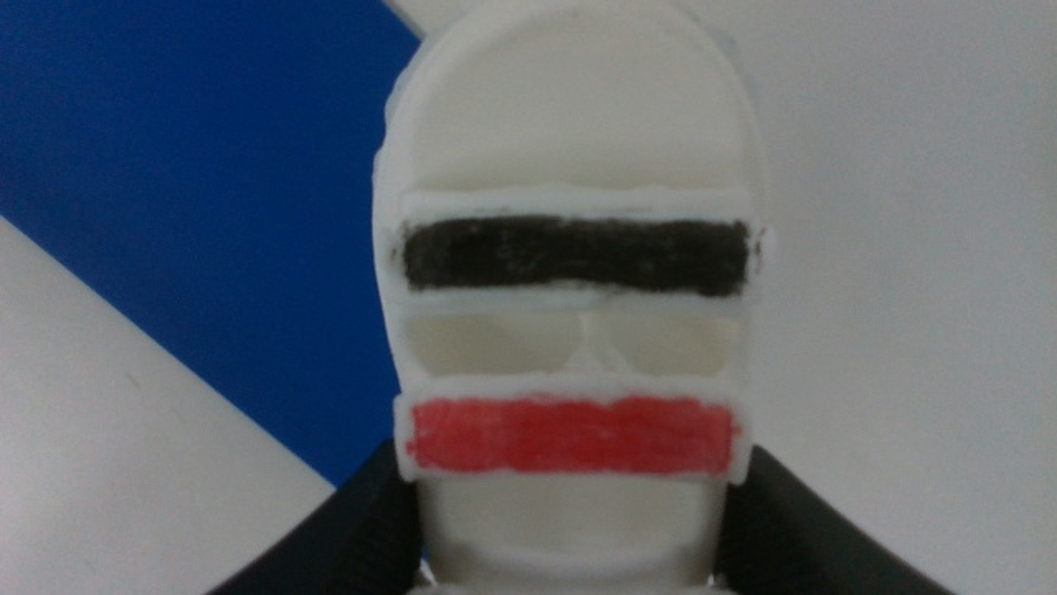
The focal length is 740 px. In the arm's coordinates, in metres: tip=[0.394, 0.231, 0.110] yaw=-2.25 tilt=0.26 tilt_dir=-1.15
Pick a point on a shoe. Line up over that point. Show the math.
Shoe: at (568, 331)
Where the gripper would land: (563, 502)
Offset right in the picture ≈ -0.003 m
Offset up in the picture ≈ 0.031 m
Picture right, in the arm's axes = (cos(yaw), sin(yaw)) = (cos(-2.25), sin(-2.25)) = (-0.628, -0.778)
Picture up, in the arm's axes = (-sin(yaw), cos(yaw)) = (0.778, -0.628)
Move = offset right × picture right + offset up × picture up = -0.003 × (-0.628, -0.778) + 0.031 × (0.778, -0.628) = (0.026, -0.017) m
Target = tip + move = (0.394, 0.231) + (0.026, -0.017) = (0.420, 0.214) m
Distance to move = √(0.026² + (-0.017)²) = 0.031 m
Already lined up (within 0.02 m)? 0.031 ≥ 0.02, so no
